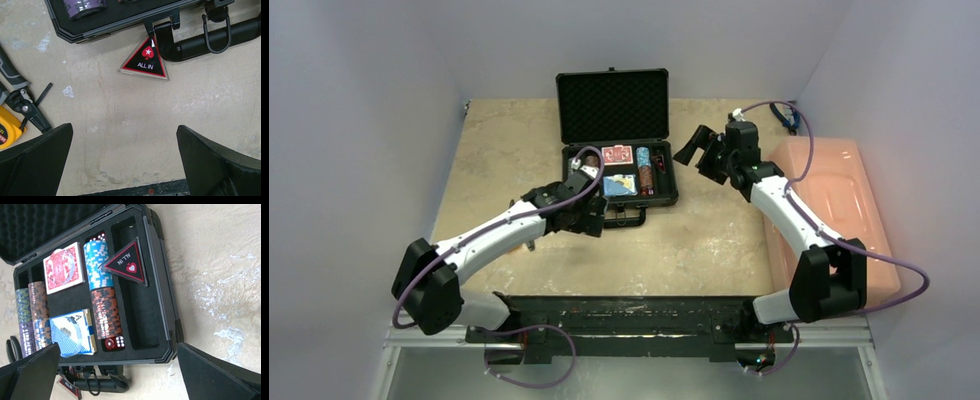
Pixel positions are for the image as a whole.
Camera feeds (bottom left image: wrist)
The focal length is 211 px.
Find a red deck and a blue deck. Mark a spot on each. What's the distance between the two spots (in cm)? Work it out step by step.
Red deck: pixel (63, 267), depth ~ 33.9 cm
Blue deck: pixel (72, 333), depth ~ 32.1 cm
Offset across the image ~ 10.3 cm
Depth offset = 33.9 - 32.1 = 1.8 cm
Total distance = sqrt(offset across the image**2 + depth offset**2) = sqrt(10.3**2 + 1.8**2) = 10.5 cm
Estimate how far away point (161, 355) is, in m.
0.254
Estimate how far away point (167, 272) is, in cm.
28.2
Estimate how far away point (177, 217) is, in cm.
29.5
